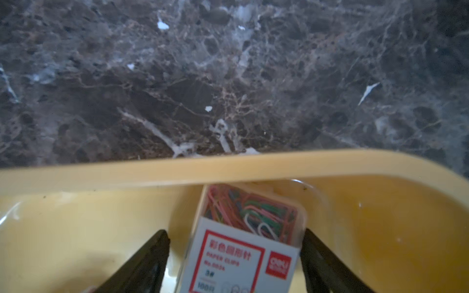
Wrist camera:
Query: From the jaws, how far left or right is the yellow storage tray at [80, 215] (cm)? Tell me briefly.
Result: 9.5 cm to the left.
Query: How far is the yellow storage tray at [80, 215] in front of your fingers, counting only the direction they point (cm)? Tell me briefly.
Result: 0.9 cm forward.
